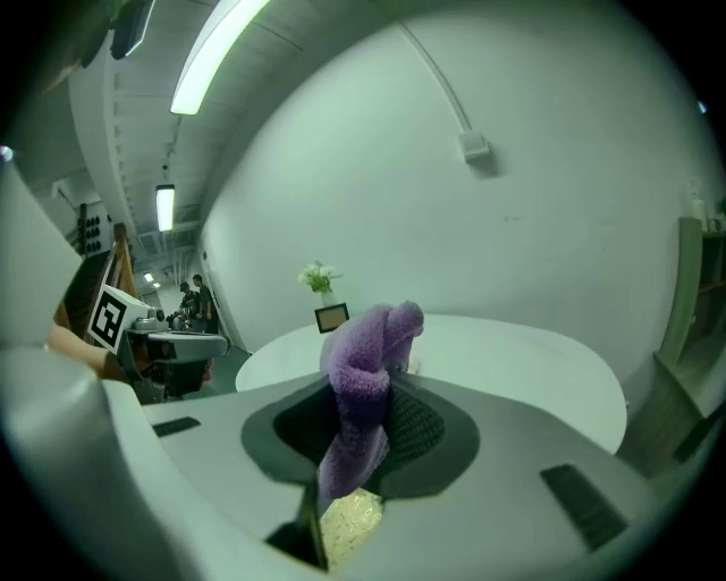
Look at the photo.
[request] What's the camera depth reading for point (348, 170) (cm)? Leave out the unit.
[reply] 68.5
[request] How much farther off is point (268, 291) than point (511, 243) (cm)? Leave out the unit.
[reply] 80.7
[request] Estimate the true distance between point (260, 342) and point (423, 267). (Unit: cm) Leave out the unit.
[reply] 192.1
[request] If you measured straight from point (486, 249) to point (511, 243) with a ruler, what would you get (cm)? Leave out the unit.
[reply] 9.4
